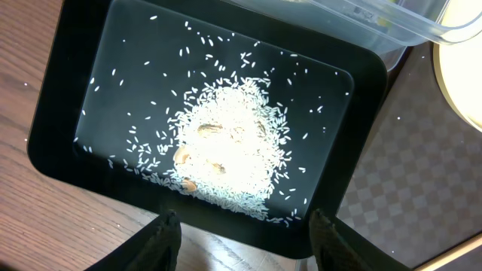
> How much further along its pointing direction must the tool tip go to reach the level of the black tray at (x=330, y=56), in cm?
about 15.8 centimetres
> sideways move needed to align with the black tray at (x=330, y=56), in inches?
right: 3.1 inches
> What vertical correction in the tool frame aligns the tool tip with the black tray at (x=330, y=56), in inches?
up: 1.6 inches
